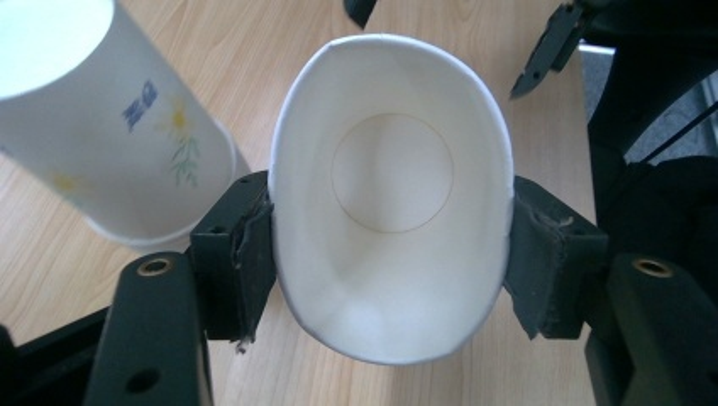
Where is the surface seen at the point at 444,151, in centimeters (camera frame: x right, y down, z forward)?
(2.9, -1.7, 12.0)

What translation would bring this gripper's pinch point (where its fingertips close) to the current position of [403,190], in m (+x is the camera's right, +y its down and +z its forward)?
(0.005, -0.011, 0.014)

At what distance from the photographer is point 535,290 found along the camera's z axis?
0.081 meters

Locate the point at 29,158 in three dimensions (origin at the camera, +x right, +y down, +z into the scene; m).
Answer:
(-0.096, -0.013, 0.106)

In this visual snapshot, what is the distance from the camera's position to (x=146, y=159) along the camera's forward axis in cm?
12.2

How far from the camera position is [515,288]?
90mm

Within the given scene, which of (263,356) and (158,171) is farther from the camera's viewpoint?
(263,356)

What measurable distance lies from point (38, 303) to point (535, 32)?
0.459 metres

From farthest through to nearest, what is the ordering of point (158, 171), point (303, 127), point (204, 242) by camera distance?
point (158, 171) → point (303, 127) → point (204, 242)

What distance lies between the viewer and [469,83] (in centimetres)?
9.1

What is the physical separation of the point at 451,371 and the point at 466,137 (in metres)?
0.171

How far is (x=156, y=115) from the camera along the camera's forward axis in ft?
0.393

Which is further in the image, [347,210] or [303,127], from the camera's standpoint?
[347,210]

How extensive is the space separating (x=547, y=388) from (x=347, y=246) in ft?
0.596

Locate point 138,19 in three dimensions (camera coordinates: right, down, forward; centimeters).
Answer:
(-21.4, -17.9, 35.6)

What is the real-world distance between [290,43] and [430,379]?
30.4 cm

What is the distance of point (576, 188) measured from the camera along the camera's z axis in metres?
0.276

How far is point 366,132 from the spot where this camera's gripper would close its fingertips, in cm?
3.2

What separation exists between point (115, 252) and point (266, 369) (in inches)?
5.36

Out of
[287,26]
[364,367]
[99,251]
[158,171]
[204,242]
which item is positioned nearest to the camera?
[204,242]

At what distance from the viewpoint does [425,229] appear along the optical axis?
0.126m

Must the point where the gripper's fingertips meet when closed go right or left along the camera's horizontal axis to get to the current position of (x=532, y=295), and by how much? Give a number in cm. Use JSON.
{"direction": "right", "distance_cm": 2.9}

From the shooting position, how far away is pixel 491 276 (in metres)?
0.093

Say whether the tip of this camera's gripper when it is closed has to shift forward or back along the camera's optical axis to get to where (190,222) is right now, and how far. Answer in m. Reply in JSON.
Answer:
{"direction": "forward", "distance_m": 0.041}

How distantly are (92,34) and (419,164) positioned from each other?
10.2 centimetres

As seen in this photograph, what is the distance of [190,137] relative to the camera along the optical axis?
0.448 feet

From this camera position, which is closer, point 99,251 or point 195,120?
point 195,120
